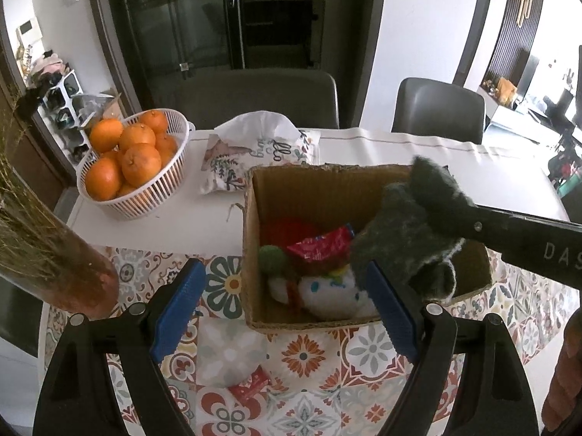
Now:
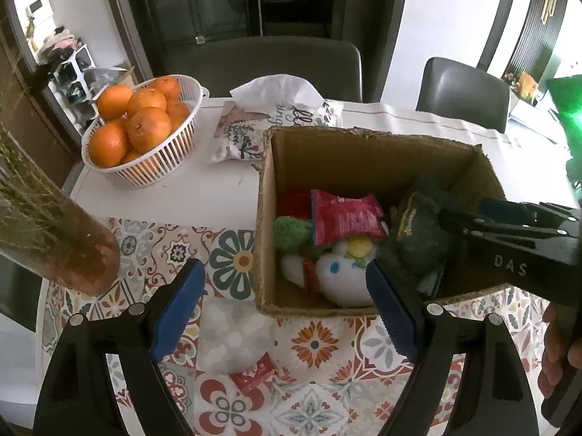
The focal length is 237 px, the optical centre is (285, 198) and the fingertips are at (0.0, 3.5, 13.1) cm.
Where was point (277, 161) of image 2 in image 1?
[258, 196]
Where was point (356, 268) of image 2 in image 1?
[334, 286]
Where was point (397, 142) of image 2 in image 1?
[365, 174]
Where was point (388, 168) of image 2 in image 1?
[358, 196]
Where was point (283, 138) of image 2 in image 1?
[263, 177]
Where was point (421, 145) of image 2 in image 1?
[389, 174]
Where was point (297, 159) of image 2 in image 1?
[277, 193]
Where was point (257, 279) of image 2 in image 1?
[247, 300]
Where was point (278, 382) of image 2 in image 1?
[272, 392]
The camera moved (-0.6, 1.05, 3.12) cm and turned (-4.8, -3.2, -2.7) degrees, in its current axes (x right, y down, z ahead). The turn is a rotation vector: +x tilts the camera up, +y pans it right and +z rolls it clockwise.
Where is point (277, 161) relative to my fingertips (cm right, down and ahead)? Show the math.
In image 1: (258, 196)
Lens distortion: small
With the camera's turn undone = (258, 196) rotated by (4.8, 3.2, 2.7) degrees = (272, 175)
Shift in y = 175 - 161 = 14 px
Pixels from centre = 175 - 198 = -23 px
Depth = (focal length × move down - pixels from centre × move ahead) / shift = (237 × 1.05 - (-23) × 3.12) / 14 = (248.85 - (-71.76)) / 14 = 320.61 / 14 = 22.9 cm
Right of the camera = (x - centre x) × depth / focal length = (277 - 285) × 22.9 / 237 = -0.8 cm
Down from the camera = (y - centre y) × depth / focal length = (161 - 198) × 22.9 / 237 = -3.6 cm
Offset = (right, down, depth) - fingertips = (-0.8, -3.6, 22.9) - (0.0, 3.5, 13.1) = (-0.8, -7.1, 9.8) cm
Between the fingers? no
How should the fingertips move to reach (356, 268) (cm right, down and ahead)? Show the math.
In image 1: (334, 286)
Lens distortion: too large to triangulate
Depth by eye ≈ 21.6 cm
Right of the camera ≈ 6.9 cm
Down from the camera ≈ 6.8 cm
Offset = (right, down, depth) - fingertips = (6.9, 6.8, 21.6) - (0.0, 3.5, 13.1) = (6.9, 3.3, 8.5) cm
Between the fingers? no
